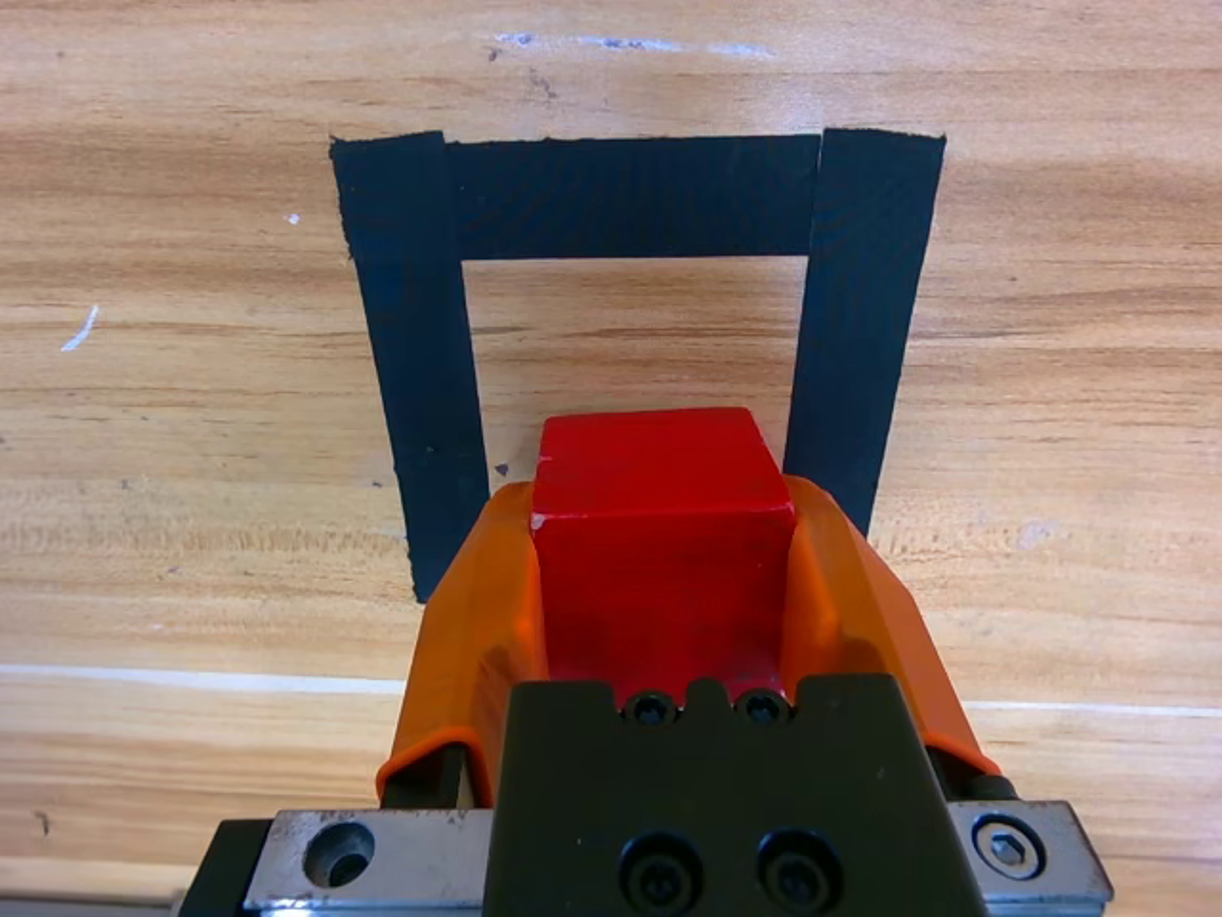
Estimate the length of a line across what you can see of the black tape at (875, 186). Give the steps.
Actual size ≈ 2.0 cm
Opposite edges: (802, 317), (905, 335)
Size in the image = √((905 − 802)² + (335 − 317)²) = 105 px
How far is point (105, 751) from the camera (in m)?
0.219
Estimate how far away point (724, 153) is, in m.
0.125
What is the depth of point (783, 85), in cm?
11.9
